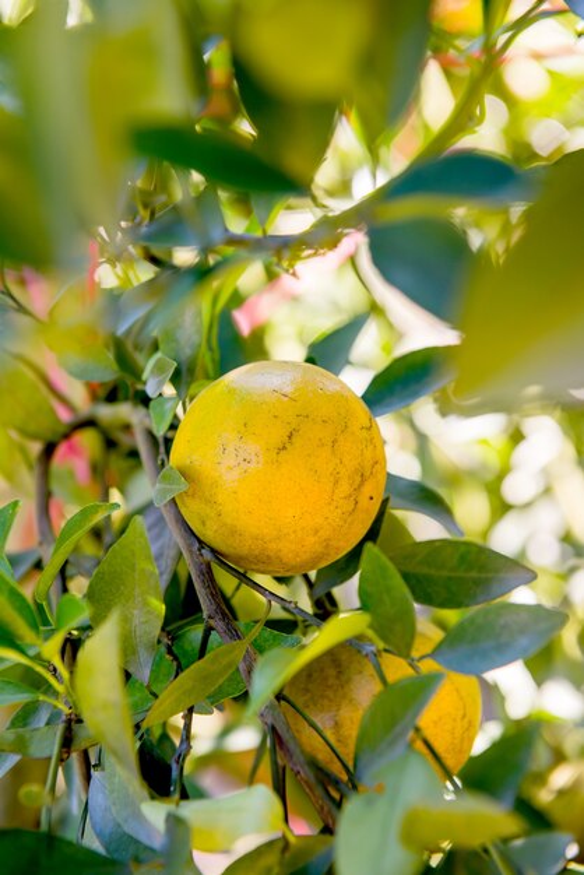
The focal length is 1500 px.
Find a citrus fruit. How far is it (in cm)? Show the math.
Location: (280, 466)
Edge pixels: (224, 376), (336, 558)
Apparent size = sqrt((336 - 224)**2 + (558 - 376)**2) = 214 px
Physical size ~ 7.1 cm
Distance = focal length * physical size / apparent size = 1500 * 7.1 / 214 = 49.8 cm
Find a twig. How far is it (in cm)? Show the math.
Location: (229, 629)
Edge pixels: (134, 414), (330, 828)
Apparent size = sqrt((330 - 134)**2 + (828 - 414)**2) = 458 px
Physical size ~ 14.9 cm
Distance = focal length * physical size / apparent size = 1500 * 14.9 / 458 = 48.8 cm
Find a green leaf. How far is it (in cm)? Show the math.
Location: (106, 693)
Edge pixels: (97, 629), (130, 779)
Apparent size = sqrt((130 - 97)**2 + (779 - 629)**2) = 154 px
Physical size ~ 4.1 cm
Distance = focal length * physical size / apparent size = 1500 * 4.1 / 154 = 39.9 cm
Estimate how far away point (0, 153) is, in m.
0.343
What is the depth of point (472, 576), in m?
0.505
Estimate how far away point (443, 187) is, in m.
0.356
